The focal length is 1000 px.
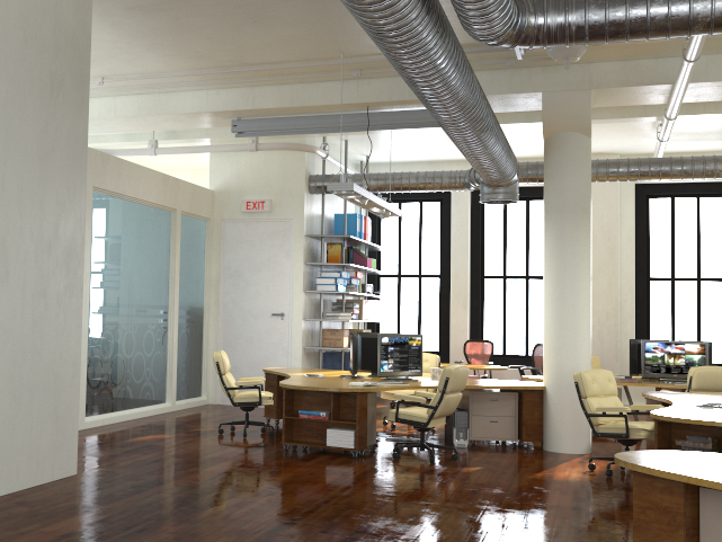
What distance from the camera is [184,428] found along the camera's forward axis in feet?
41.3

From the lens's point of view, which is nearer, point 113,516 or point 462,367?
point 113,516

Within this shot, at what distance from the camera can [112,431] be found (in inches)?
471

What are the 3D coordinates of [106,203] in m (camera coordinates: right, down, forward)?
(-3.28, -0.88, 12.68)

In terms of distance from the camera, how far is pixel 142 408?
13803mm

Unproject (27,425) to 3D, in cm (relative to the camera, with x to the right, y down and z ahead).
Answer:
(-269, 127, 784)

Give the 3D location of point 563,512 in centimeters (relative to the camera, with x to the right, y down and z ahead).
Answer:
(154, 189, 841)

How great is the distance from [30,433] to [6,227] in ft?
5.70

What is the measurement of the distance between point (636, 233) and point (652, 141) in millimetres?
2065

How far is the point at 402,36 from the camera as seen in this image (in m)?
6.78

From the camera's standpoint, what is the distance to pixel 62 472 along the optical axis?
8.42 meters

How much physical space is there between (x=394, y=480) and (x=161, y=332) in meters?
6.04

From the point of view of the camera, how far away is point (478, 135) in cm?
1067

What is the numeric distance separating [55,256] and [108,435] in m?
3.86

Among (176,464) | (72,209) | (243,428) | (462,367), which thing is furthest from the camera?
(243,428)

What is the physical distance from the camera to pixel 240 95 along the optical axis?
42.6ft

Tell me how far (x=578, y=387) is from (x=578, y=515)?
8.68ft

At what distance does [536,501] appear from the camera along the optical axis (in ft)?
28.9

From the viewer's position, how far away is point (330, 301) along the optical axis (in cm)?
1780

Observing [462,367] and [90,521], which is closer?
[90,521]

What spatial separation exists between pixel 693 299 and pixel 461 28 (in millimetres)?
17164

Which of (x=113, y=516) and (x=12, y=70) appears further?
(x=12, y=70)

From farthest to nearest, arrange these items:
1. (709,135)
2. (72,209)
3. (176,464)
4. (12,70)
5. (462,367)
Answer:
(709,135)
(462,367)
(176,464)
(72,209)
(12,70)
